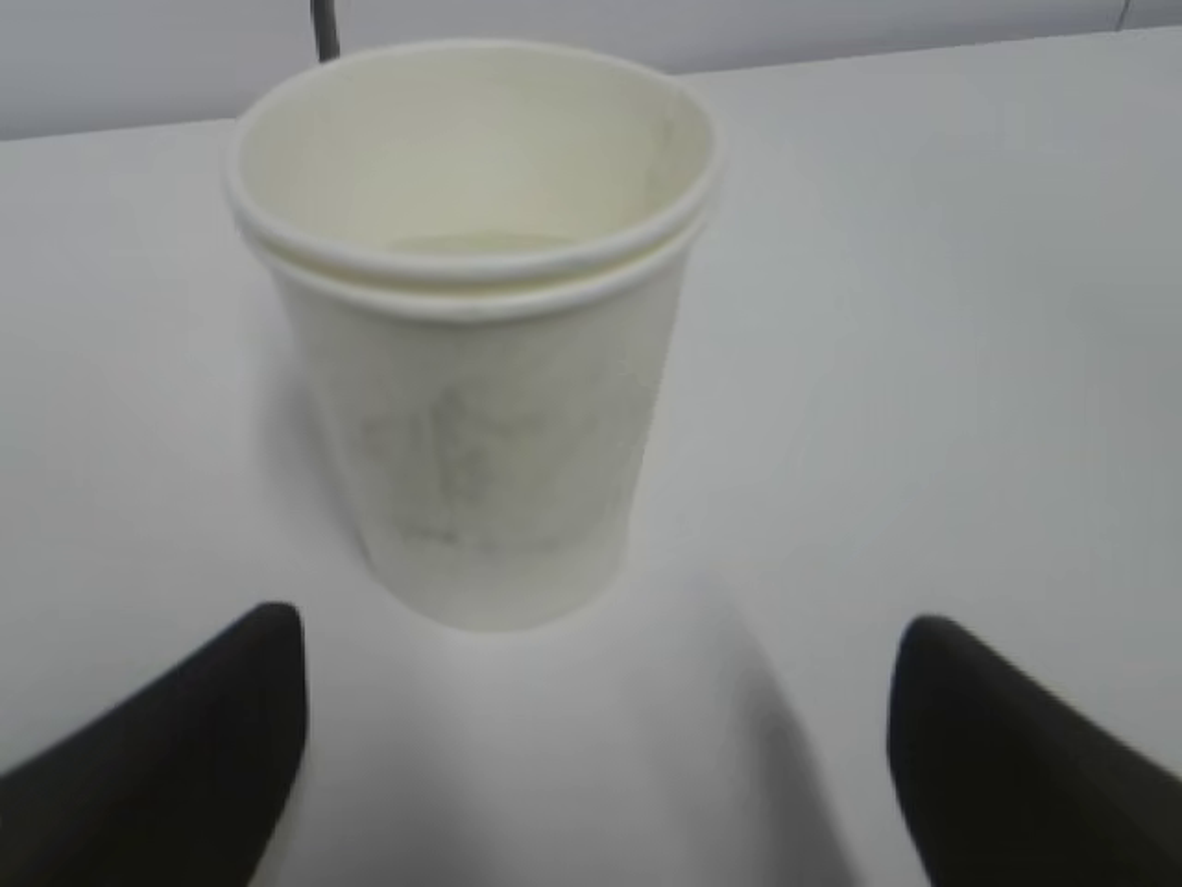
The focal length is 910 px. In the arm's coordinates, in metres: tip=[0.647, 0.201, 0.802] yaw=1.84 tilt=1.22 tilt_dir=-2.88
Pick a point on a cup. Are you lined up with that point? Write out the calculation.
Cup: pixel (482, 370)
Where the gripper would land, going straight down: (599, 777)
Error right in the image ~ -0.017 m
Error up in the image ~ 0.018 m
Image right, in the arm's axes = (cos(yaw), sin(yaw)) = (cos(1.84), sin(1.84)) = (-0.266, 0.964)
Image up, in the arm's axes = (-sin(yaw), cos(yaw)) = (-0.964, -0.266)
Move = error right * image right + error up * image up = -0.017 * (-0.266, 0.964) + 0.018 * (-0.964, -0.266) = (-0.013, -0.021) m
Target = tip + move = (0.647, 0.201) + (-0.013, -0.021) = (0.634, 0.180) m
Length of the move = sqrt((-0.013)**2 + (-0.021)**2) = 0.025 m
Lined up (within 0.02 m)? 0.025 >= 0.02, so no
